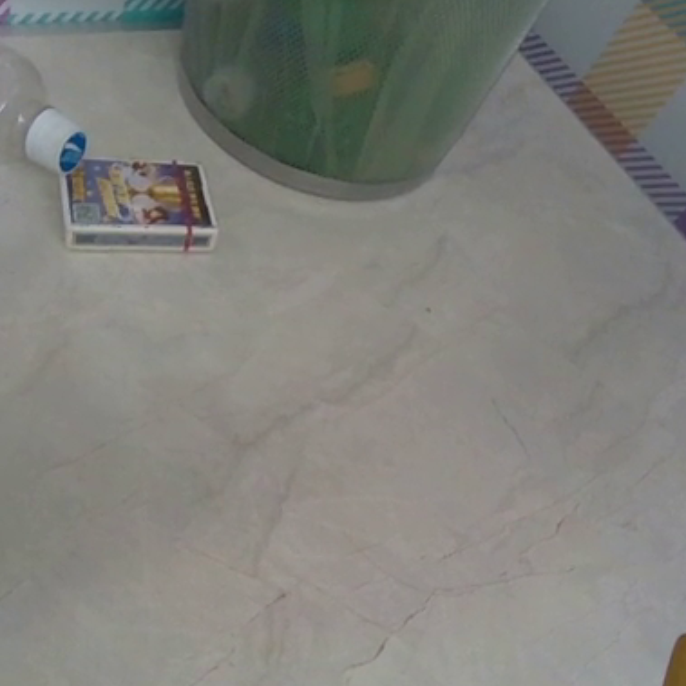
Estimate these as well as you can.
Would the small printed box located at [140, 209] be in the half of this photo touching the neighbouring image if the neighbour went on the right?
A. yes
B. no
B.

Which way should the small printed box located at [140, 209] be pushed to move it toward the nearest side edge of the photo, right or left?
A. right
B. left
B.

